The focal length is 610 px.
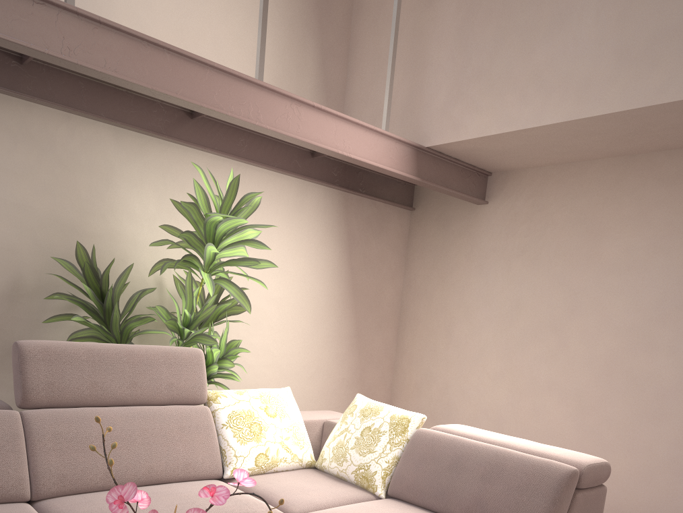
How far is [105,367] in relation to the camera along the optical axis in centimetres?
250

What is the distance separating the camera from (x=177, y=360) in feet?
8.94

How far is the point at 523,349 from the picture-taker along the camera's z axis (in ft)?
13.2

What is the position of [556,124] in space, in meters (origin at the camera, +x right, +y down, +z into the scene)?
(1.11, -0.66, 3.39)

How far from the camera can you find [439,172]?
4.17m

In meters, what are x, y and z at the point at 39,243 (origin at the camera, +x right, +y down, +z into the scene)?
(-1.52, -0.05, 3.26)

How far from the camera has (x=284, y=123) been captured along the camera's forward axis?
3.39 m

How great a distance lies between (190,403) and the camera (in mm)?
2729

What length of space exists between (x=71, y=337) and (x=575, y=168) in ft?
10.2

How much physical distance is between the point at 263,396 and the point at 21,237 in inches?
56.9

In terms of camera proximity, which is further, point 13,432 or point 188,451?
point 188,451

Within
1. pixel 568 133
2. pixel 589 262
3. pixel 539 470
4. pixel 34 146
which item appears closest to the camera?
pixel 539 470

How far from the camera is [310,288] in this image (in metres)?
4.37

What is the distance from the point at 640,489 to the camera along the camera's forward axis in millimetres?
3277

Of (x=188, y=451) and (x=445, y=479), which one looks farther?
(x=188, y=451)

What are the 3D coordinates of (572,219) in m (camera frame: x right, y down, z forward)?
(1.44, -0.22, 3.95)

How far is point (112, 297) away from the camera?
120 inches

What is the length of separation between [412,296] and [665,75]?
2352 millimetres

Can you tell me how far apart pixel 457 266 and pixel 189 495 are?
2.85 metres

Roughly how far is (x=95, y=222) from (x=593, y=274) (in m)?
2.86

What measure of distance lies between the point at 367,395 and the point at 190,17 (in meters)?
2.69

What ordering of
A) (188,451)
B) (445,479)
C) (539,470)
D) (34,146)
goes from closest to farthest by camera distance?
(539,470), (445,479), (188,451), (34,146)
